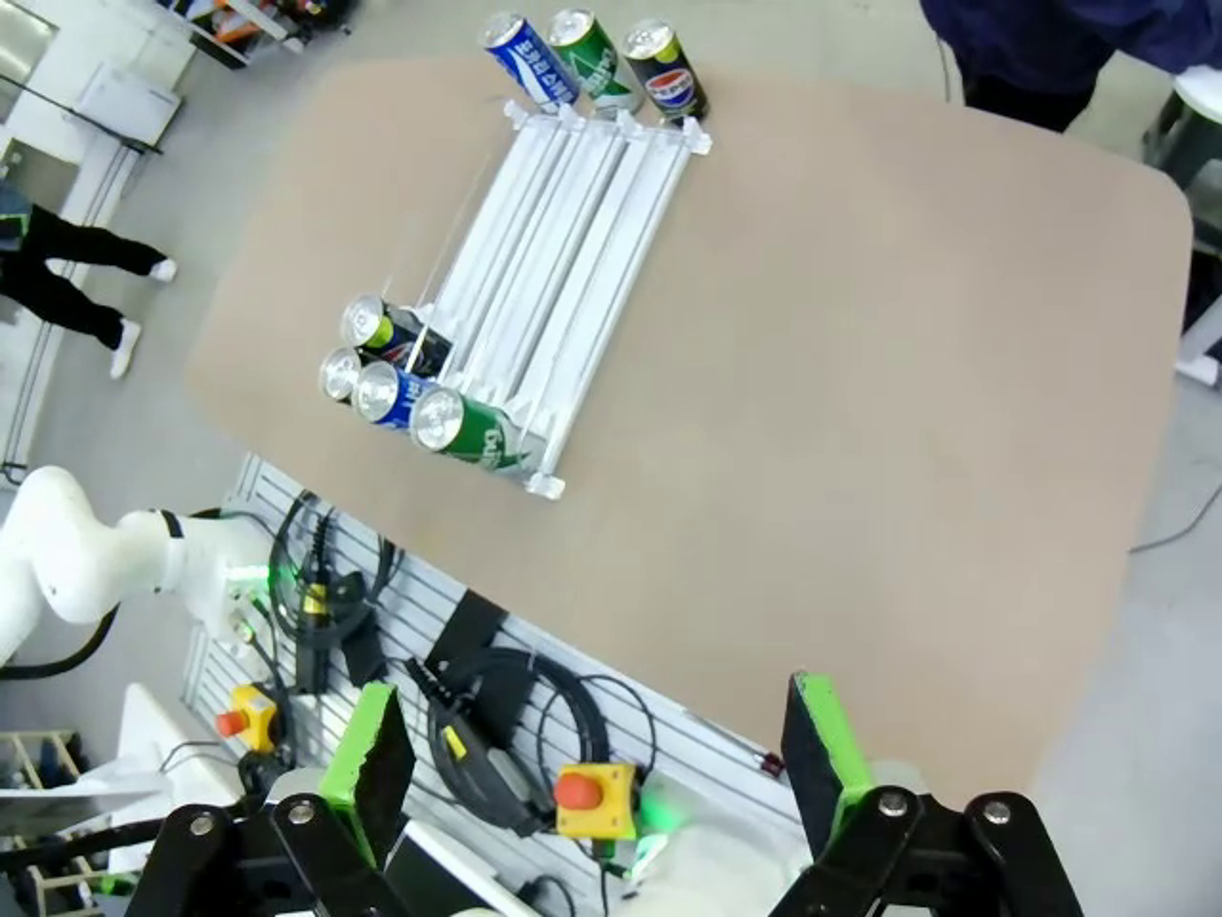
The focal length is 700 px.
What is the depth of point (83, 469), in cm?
268.0
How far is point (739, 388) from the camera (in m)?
0.57
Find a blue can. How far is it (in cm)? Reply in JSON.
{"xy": [384, 396], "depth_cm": 54.7}
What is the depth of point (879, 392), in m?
0.53
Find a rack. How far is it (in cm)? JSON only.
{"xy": [537, 287], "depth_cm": 66.7}
